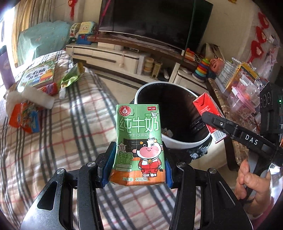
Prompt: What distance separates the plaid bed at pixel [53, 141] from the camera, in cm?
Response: About 14.8 cm.

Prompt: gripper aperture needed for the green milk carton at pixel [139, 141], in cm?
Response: 4.2 cm

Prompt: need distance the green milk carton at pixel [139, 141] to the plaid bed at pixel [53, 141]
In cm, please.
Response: Close to 15.9 cm.

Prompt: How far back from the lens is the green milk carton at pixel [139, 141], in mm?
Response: About 95 mm from the camera.

